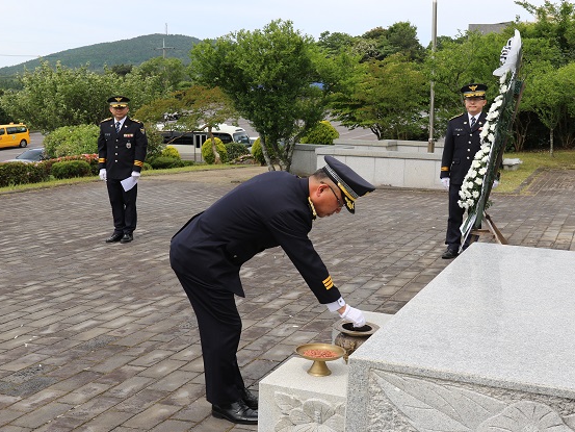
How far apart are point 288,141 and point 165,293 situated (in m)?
11.7

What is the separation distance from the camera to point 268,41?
16807mm

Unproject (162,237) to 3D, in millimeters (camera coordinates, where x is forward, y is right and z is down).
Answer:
(10090, -1718, 301)

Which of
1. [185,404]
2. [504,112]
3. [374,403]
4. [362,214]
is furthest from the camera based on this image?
[362,214]

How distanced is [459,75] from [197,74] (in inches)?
306

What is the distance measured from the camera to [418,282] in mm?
7290

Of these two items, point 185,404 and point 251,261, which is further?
point 251,261

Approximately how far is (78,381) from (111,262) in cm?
380

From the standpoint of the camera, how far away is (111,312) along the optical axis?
6394 mm

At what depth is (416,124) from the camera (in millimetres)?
24673

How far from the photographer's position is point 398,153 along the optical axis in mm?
16142

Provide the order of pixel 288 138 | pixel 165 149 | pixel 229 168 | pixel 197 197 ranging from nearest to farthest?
pixel 197 197
pixel 288 138
pixel 229 168
pixel 165 149

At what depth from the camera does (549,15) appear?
2965cm

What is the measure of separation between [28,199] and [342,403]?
1296 cm

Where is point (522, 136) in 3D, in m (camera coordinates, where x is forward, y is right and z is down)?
(27.61, 9.01, -3.03)

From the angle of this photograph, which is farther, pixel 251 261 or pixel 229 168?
pixel 229 168

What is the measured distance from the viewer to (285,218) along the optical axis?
373 centimetres

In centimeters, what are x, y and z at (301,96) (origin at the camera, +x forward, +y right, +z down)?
(1773, 33, -292)

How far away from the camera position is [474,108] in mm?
8552

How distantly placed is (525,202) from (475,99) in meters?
5.73

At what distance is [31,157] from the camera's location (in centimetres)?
3040

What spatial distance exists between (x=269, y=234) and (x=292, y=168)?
15.7 metres

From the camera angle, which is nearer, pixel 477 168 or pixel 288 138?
pixel 477 168
